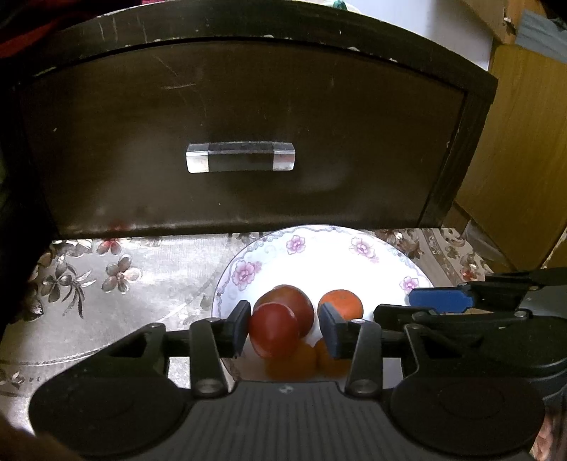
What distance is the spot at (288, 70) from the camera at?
Close to 0.176 m.
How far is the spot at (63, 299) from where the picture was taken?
Close to 0.185 m.
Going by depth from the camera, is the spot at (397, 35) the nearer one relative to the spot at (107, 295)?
yes
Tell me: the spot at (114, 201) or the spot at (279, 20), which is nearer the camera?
The spot at (279, 20) is nearer the lens.
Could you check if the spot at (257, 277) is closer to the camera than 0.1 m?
no
